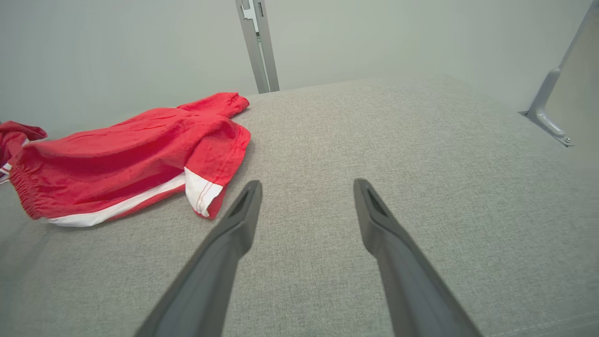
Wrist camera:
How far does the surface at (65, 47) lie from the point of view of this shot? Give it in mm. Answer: approximately 667 mm
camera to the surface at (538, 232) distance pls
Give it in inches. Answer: approximately 9 in
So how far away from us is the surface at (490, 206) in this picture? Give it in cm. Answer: approximately 24 cm
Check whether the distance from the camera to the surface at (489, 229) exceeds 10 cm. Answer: yep
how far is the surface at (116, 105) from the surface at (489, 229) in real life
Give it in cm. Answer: approximately 106 cm
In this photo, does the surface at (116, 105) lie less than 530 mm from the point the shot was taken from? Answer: nope
